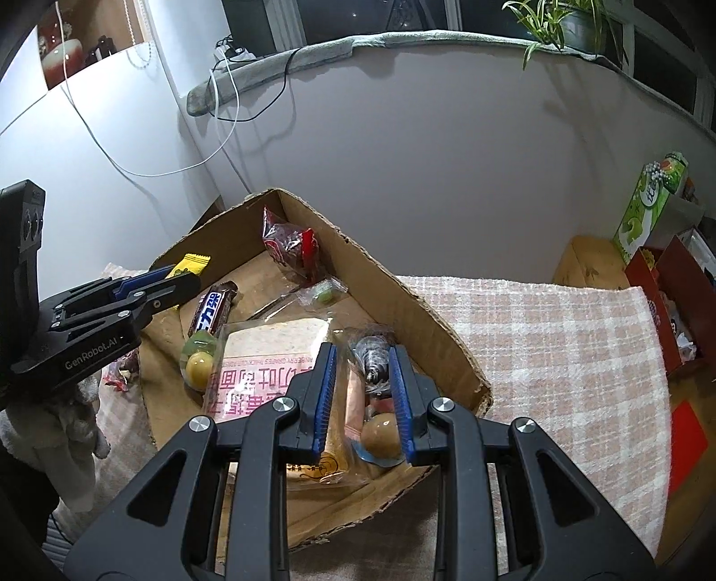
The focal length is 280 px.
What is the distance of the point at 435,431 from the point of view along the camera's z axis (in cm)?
7.0

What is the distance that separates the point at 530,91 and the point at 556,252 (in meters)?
0.433

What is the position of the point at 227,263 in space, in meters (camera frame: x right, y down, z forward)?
(-0.139, -0.020, 0.267)

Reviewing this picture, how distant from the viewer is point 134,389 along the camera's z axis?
200mm

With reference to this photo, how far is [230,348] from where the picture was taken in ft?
0.557

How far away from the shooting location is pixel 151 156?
44.6 cm

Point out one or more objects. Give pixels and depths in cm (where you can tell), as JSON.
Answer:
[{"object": "red packet", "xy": [291, 246], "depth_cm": 21.3}, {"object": "bread bag", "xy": [273, 358], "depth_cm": 15.8}, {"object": "chocolate bar", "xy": [213, 313], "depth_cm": 20.8}, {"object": "clear candy wrapper", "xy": [372, 358]}, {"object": "green carton", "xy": [649, 206]}]

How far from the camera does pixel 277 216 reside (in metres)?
0.246

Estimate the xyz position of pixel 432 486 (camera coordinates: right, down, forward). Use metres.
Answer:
(0.044, 0.124, 0.129)

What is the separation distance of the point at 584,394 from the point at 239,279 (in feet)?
1.052

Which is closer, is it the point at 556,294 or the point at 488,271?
the point at 556,294

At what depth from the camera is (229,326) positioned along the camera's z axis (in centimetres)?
18.9

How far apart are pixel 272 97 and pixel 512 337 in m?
0.589

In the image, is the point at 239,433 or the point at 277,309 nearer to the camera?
the point at 239,433

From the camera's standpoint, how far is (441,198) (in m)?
0.577

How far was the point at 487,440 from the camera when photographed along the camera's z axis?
65 millimetres

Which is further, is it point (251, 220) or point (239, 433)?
point (251, 220)

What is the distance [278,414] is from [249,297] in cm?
18.8
